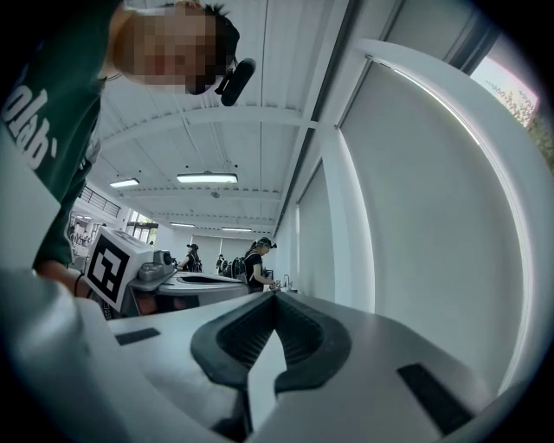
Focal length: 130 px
The spot at [223, 143] appears at a camera distance of 5 feet.
From the lens, the spot at [164, 171] is about 7 feet away.
Of the spot at [231, 170] and the spot at [184, 294], the lower depth value goes to the spot at [184, 294].
From where the picture was taken, the spot at [361, 171] is about 3 feet away.
Judging by eye, the spot at [290, 191] is 9 feet from the camera.
Measured from the camera, the spot at [347, 152] is 3 feet away.
